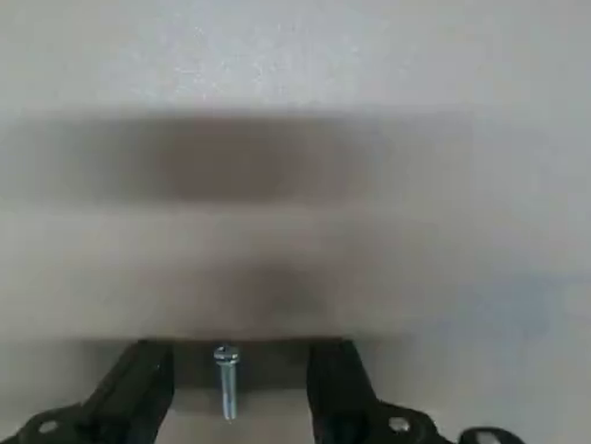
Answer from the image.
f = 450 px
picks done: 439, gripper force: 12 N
Q: Tell me the distance between the camera and the point at [269, 71].
A: about 0.145 m
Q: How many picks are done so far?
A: 439 picks
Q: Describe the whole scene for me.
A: Two black gripper fingers come in from the bottom of the frame, with a silver metal screw between them, head pointing up in the image. Behind them is a plain, pale, shiny surface with blurry dark shadows or reflections across it. Nothing else stands out in view.
Q: Has the screw at [228, 380] got more than 0.36 m of space between it and the camera?
A: nope
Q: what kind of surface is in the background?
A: A plain, pale, slightly shiny surface
Q: If I'm looking through this camera, how far away is pixel [231, 26]?
A: about 0.140 m
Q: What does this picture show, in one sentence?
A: A silver screw sits between the two black fingers of a gripper, against a plain pale surface.
Q: So how far away from us is pixel [277, 224] in this picture?
A: about 0.156 m
